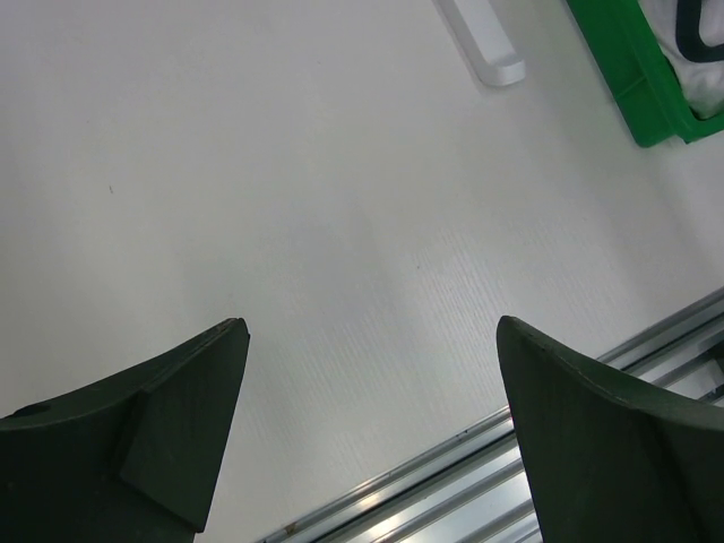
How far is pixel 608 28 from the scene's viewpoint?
36.3cm

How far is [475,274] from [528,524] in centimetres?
19.3

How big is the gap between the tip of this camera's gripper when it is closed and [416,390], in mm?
201

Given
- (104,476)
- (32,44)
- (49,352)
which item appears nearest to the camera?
(104,476)

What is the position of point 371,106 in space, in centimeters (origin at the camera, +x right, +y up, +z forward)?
(0.3, 13.5, 36.0)

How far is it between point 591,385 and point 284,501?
0.930 feet

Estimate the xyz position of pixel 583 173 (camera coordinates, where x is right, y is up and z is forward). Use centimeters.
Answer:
(18.5, 8.5, 37.7)

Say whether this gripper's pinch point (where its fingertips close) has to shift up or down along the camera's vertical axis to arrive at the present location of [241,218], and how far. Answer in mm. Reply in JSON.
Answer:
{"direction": "up", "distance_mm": 60}

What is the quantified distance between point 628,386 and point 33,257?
37.0 centimetres

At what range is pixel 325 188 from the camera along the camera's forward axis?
346 millimetres

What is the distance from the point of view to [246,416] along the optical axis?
0.316 m

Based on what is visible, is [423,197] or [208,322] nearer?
[208,322]

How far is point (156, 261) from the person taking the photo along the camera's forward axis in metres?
0.323

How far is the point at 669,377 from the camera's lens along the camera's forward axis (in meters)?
0.362

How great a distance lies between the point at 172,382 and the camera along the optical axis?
9.5cm

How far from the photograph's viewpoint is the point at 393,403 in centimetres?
33.1

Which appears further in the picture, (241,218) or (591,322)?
(591,322)

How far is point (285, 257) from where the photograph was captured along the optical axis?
335 mm

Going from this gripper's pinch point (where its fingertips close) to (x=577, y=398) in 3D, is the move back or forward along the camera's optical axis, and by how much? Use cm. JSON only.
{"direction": "back", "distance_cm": 5.9}

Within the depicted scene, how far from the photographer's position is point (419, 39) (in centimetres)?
37.3

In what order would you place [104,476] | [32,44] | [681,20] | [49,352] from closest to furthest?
[104,476] → [49,352] → [32,44] → [681,20]

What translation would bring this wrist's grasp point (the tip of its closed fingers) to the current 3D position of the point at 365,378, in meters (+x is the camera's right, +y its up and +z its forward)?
(-0.002, -0.060, 0.181)

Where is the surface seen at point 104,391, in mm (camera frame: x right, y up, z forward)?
(-51, -23, 85)

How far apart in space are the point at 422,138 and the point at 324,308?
160mm

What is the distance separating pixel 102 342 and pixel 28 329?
0.050 m

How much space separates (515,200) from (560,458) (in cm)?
29.5
